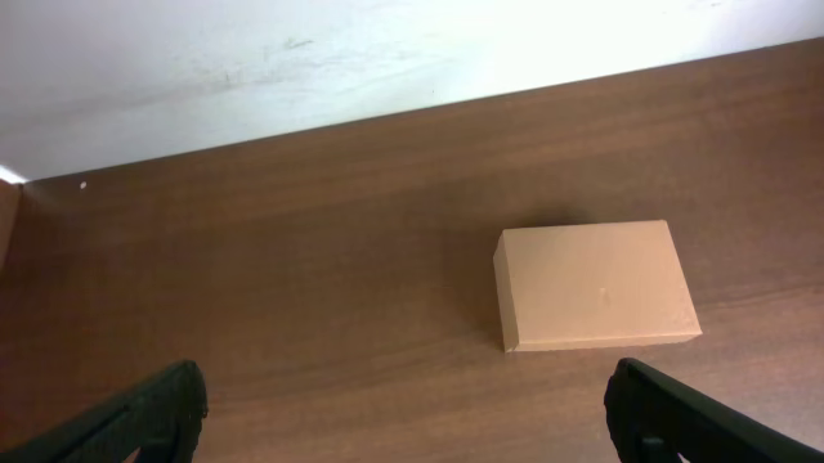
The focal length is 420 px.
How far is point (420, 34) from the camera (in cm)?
57.4
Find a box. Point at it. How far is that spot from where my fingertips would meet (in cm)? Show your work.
Where the fingertips would meet: pixel (409, 380), depth ≈ 9.5 cm
Box: pixel (594, 293), depth ≈ 46.6 cm
Ahead = object depth − fingertip depth = 46.6 − 9.5 = 37.1 cm
Right of the fingertips ≈ 20.2 cm
Down from the fingertips ≈ 3.5 cm
Distance = √(ahead² + right² + down²) = √(37.1² + 20.2² + 3.5²) = 42.4 cm
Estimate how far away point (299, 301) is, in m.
0.584
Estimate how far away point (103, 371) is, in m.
0.557
